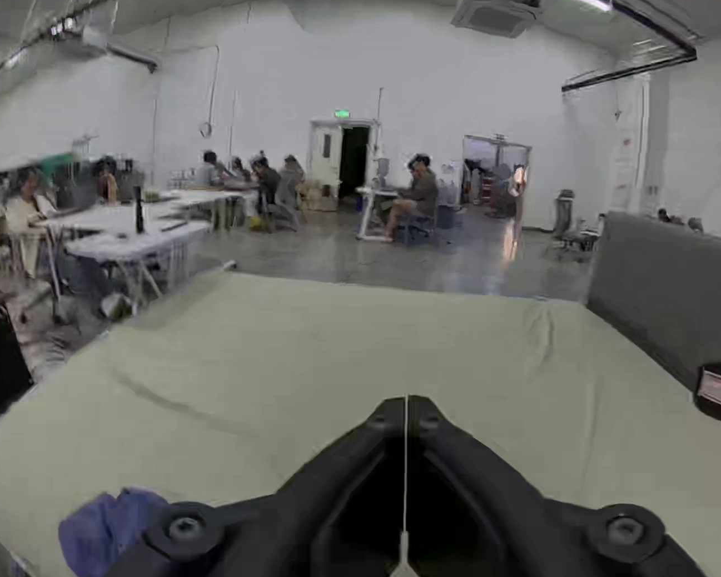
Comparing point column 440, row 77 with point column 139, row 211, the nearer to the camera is point column 139, row 211.
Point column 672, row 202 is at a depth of 4.48 m.
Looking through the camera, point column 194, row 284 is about 1.34 m away.
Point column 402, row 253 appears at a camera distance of 4.15 m.
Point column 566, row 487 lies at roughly 0.45 m from the camera.
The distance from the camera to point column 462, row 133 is 6.31 m.
